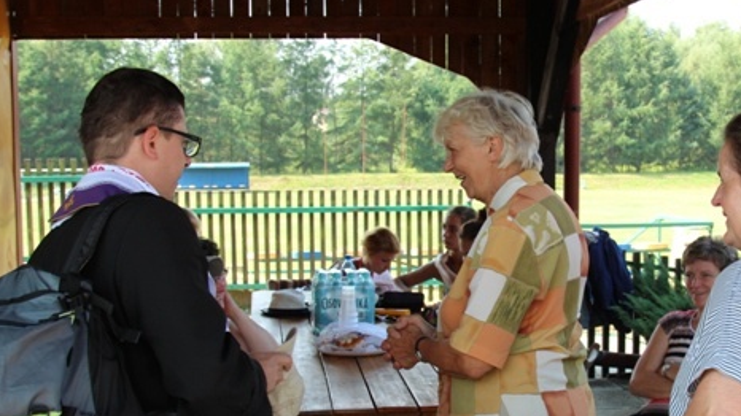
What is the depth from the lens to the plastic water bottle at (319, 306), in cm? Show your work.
Edges: (318, 270), (318, 333)
Actual size across the view: about 24.9 cm
Size in the image = 333 - 270 = 63 px
Focal length: about 1140 px
Distance = focal length * actual size / size in the image = 1140 * 24.9 / 63 = 450.6 cm
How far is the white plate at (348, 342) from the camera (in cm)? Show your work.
Edges: (317, 339), (385, 339)
Actual size across the view: about 24.6 cm
Size in the image = 385 - 317 = 68 px
Distance = focal length * actual size / size in the image = 1140 * 24.6 / 68 = 412.4 cm
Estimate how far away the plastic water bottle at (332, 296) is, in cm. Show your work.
Edges: (335, 269), (330, 323)
Actual size across the view: about 21.1 cm
Size in the image = sqrt((335 - 330)^2 + (323 - 269)^2) = 54 px
Distance = focal length * actual size / size in the image = 1140 * 21.1 / 54 = 445.4 cm
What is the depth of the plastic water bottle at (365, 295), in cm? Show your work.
Edges: (364, 268), (368, 323)
Actual size across the view: about 22.0 cm
Size in the image = sqrt((368 - 364)^2 + (323 - 268)^2) = 55 px
Distance = focal length * actual size / size in the image = 1140 * 22.0 / 55 = 456.0 cm
